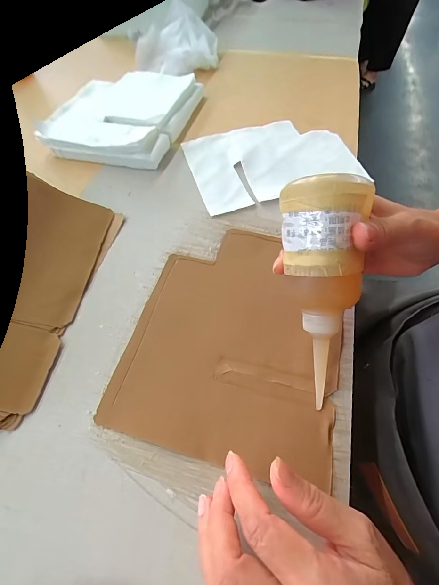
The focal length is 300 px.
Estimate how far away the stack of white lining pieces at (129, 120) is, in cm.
50.4
